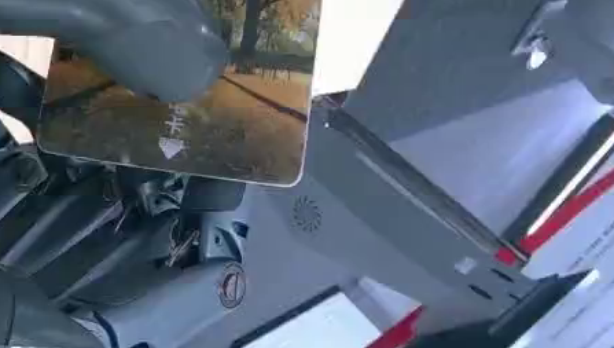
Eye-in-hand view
Input: How far is the spot at x=286, y=339 from where the picture was taken? A rough figure will do. Say it as you would aloud.
Output: three hundred forty-nine centimetres
Input: Okay, how far behind the spot at x=482, y=179 does the spot at x=552, y=263 sit? A rough figure will do. Say it as you would aloud.
Output: two hundred twenty-two centimetres
Input: Is the spot at x=548, y=299 set back farther from the camera than the spot at x=267, y=281? Write 1 for yes and 0 for no.
Output: 0
Input: Okay, the spot at x=485, y=128 versus the spot at x=271, y=262: which one's closer to the camera?
Output: the spot at x=271, y=262
Input: Tell me how far it is between the spot at x=552, y=263 and the spot at x=271, y=262. A rough figure will do. Say it as you would aloud.
Output: five hundred thirty-three centimetres
Input: How far from the spot at x=485, y=128 is the spot at x=482, y=179? A rough figure will do. Say it as you would aloud.
Output: ninety-seven centimetres
